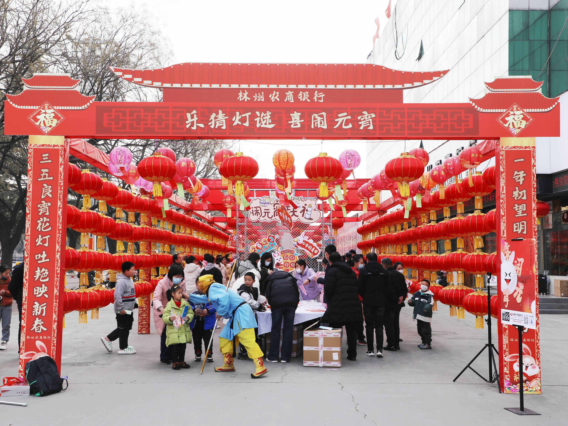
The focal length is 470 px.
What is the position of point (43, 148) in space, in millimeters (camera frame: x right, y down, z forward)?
(-3315, -883, 6529)

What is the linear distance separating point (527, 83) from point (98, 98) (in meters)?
15.7

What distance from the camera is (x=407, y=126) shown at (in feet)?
21.8

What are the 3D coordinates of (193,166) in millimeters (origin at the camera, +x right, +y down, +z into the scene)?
(-1957, -995, 10249)

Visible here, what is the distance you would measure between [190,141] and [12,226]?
8.35 m

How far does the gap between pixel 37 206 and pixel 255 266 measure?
397cm

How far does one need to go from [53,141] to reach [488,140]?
250 inches

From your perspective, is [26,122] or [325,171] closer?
[26,122]

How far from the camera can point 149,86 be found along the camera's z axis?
714cm

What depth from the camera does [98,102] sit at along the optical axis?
6.46 metres

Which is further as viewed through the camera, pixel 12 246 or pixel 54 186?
pixel 12 246

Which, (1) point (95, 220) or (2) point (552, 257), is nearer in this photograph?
(1) point (95, 220)

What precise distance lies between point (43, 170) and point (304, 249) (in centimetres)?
791

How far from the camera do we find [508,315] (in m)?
5.93

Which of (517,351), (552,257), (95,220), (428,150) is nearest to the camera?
(517,351)

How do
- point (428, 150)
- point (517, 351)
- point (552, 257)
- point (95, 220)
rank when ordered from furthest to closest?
point (428, 150), point (552, 257), point (95, 220), point (517, 351)

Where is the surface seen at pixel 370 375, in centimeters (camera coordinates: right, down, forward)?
(132, 247, 720)

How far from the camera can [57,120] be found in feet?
21.4

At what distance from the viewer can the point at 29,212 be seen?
6.46m

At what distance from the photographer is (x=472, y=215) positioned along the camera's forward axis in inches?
309

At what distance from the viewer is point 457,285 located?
28.3ft

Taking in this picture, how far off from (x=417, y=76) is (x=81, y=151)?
5227 millimetres

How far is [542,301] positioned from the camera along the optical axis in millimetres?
16412
